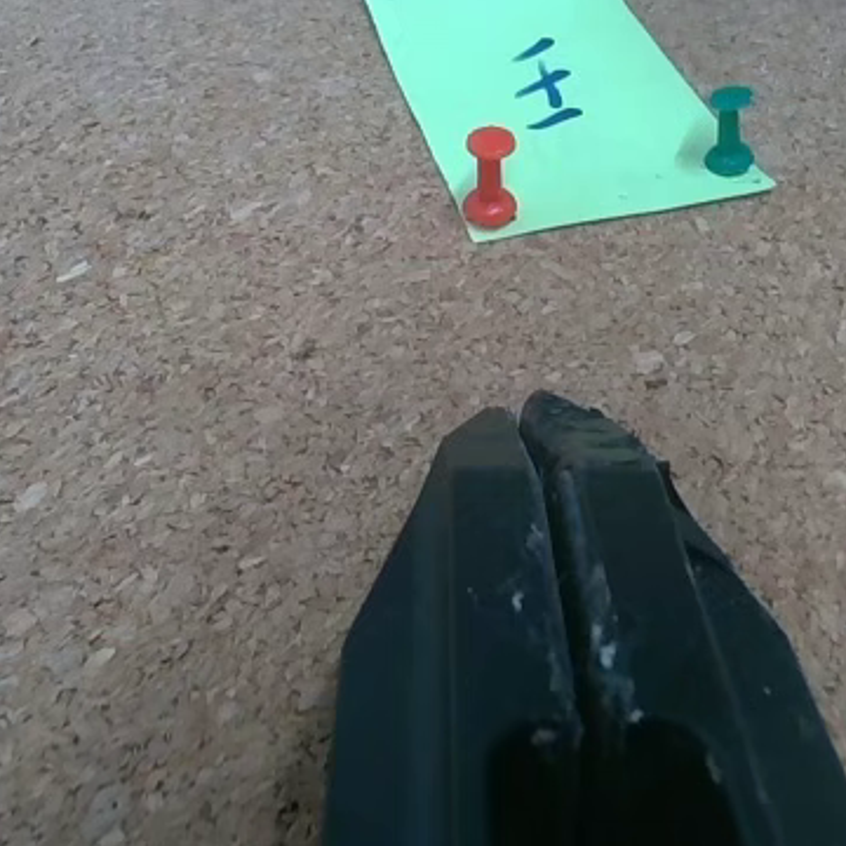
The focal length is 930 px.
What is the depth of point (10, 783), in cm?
8.4
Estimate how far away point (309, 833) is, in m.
0.083
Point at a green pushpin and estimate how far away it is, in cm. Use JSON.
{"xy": [729, 135], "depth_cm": 14.7}
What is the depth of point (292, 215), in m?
0.138
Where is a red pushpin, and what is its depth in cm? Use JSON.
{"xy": [492, 179], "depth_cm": 13.3}
